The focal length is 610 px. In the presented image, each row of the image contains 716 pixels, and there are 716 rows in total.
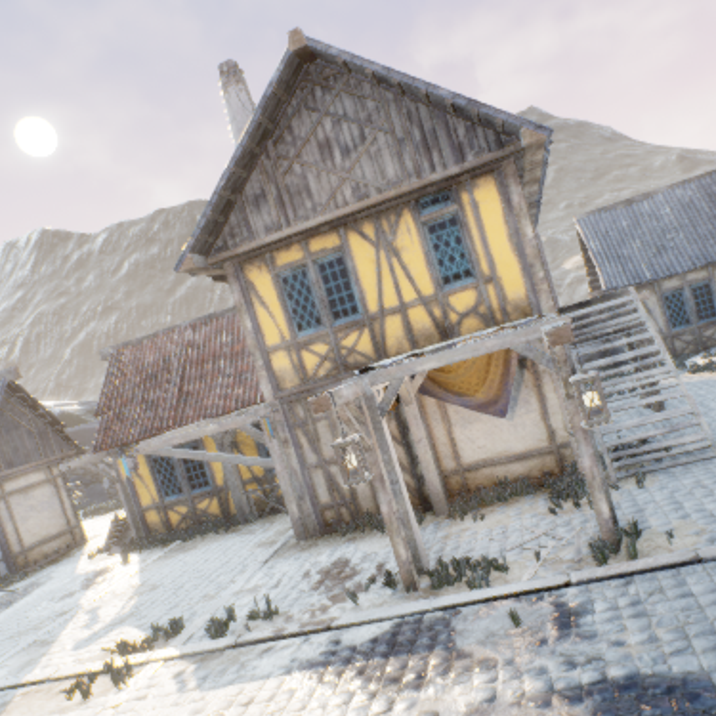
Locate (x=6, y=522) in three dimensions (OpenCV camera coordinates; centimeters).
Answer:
(-1040, 489, 1827)

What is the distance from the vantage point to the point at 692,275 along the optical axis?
20.4 metres

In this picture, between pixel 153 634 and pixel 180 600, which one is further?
pixel 180 600

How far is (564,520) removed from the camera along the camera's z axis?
914cm

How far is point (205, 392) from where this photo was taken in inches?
659

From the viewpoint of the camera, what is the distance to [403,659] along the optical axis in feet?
21.1

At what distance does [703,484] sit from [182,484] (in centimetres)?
1279

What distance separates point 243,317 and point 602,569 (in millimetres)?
8308

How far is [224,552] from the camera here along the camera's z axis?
44.6ft

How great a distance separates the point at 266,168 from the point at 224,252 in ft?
5.86

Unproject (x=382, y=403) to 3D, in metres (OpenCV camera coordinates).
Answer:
(0.37, 0.66, 8.72)

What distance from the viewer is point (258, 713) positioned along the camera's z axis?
20.6 feet

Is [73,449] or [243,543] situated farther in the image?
[73,449]

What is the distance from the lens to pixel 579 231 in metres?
22.8

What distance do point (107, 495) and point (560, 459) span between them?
27160mm

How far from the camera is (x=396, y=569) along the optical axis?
30.3ft

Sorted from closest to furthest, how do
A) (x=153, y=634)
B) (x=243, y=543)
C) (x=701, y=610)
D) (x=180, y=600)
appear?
(x=701, y=610)
(x=153, y=634)
(x=180, y=600)
(x=243, y=543)

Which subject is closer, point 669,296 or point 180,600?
point 180,600

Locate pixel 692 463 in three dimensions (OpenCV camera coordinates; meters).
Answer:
(5.58, 1.75, 9.89)

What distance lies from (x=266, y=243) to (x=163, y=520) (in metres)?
9.11

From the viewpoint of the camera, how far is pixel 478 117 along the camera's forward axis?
34.4 ft

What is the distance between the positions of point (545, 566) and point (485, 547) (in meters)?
1.45

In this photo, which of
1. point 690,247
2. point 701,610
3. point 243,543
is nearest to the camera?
point 701,610
